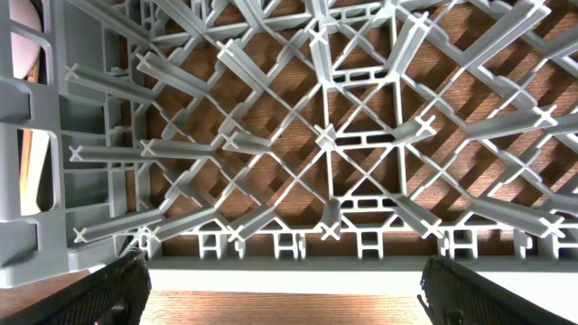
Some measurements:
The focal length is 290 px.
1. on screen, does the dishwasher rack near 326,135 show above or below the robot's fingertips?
above
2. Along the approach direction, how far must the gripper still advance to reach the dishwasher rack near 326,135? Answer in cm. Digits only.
7.9
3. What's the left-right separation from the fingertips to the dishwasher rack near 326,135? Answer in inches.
0.8 to the right
